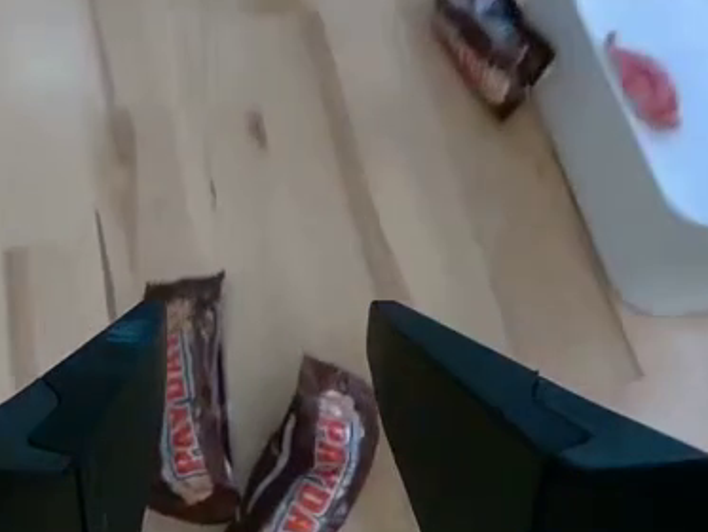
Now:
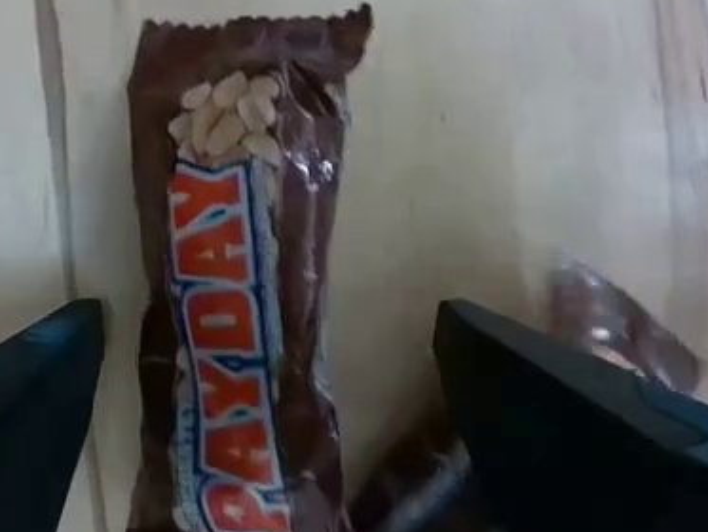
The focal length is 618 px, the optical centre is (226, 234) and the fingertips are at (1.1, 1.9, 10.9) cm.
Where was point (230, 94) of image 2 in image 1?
[176, 306]
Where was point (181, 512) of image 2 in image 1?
[164, 471]
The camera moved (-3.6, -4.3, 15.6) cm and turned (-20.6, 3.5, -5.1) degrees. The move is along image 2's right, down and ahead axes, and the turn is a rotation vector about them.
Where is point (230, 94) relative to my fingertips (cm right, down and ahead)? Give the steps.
Match in image 1: (176, 306)
Lens distortion: small
With the camera's turn undone = (176, 306) rotated by (20.6, -3.5, 5.1) degrees = (139, 74)
Disparity in x = 139 - 230 = -91 px
Pixels from centre = 139 - 226 = -87 px
Depth = (focal length * move right - pixels from centre * move ahead) / disparity = (618 * (-3.6) - (-87) * 15.6) / (-91) = (-2224.8 - (-1357.2)) / (-91) = -867.6 / (-91) = 9.5 cm
Right of the camera = (x - centre x) * depth / focal length = (230 - 226) * 9.5 / 618 = 0.1 cm
Down from the camera = (y - centre y) * depth / focal length = (94 - 234) * 9.5 / 618 = -2.2 cm
Offset = (right, down, depth) - fingertips = (0.1, -2.2, 9.5) - (1.1, 1.9, 10.9) = (-1.0, -4.1, -1.4) cm
Is that point where the fingertips would close? no
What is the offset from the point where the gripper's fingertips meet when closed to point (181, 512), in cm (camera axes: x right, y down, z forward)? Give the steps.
Match in image 1: (164, 471)
Lens distortion: small
With the camera's turn undone = (164, 471) rotated by (20.6, -3.5, 5.1) degrees = (120, 232)
Disparity in y = 232 - 512 = -280 px
Pixels from centre = 232 - 234 = -2 px
Depth = (focal length * move down - pixels from centre * move ahead) / disparity = (618 * (-4.3) - (-2) * 15.6) / (-280) = (-2657.4 - (-31.2)) / (-280) = -2626.2 / (-280) = 9.4 cm
Right of the camera = (x - centre x) * depth / focal length = (181 - 226) * 9.4 / 618 = -0.7 cm
Down from the camera = (y - centre y) * depth / focal length = (512 - 234) * 9.4 / 618 = 4.2 cm
Offset = (right, down, depth) - fingertips = (-0.7, 4.2, 9.4) - (1.1, 1.9, 10.9) = (-1.8, 2.3, -1.5) cm
Is that point where the fingertips would close? maybe
